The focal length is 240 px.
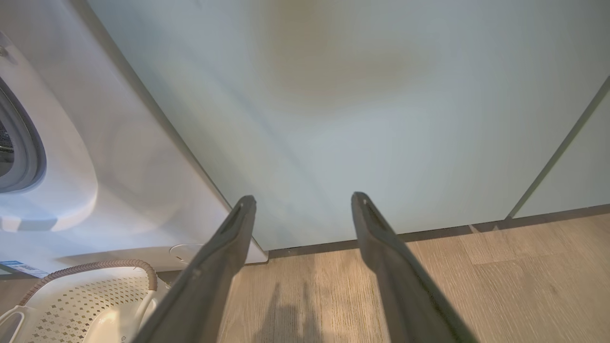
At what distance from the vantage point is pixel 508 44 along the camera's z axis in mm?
177

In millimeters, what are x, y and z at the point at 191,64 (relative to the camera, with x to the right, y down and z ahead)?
(-87, -83, 180)

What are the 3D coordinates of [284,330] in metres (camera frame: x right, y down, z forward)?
(-0.033, 0.285, 0.410)

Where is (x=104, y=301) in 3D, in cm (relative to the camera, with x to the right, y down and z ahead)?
(-42.5, 28.0, 47.7)

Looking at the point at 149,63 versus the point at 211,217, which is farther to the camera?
the point at 211,217

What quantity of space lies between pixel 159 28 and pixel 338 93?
0.469 ft

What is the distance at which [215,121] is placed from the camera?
0.220 m

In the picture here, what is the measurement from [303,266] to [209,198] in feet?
0.887

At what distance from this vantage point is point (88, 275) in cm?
42.0

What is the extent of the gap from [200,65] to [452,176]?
0.306 meters

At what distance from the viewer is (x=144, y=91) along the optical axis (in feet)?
0.644

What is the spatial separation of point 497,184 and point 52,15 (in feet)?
1.592

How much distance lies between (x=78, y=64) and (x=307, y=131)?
195mm

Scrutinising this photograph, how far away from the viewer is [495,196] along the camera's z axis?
0.332 meters

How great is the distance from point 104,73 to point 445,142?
12.81 inches

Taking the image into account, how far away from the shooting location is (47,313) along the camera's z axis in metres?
0.411

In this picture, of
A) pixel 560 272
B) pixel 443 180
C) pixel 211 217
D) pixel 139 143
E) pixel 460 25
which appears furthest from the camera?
pixel 560 272

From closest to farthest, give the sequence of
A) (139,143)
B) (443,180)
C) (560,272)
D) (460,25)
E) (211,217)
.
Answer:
(460,25)
(139,143)
(443,180)
(211,217)
(560,272)

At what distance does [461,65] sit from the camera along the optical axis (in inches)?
7.44

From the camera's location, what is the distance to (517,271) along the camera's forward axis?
0.402 metres

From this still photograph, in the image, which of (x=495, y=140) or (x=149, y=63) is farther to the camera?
(x=495, y=140)

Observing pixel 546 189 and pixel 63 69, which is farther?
pixel 546 189

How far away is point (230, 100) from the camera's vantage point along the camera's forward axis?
205 millimetres
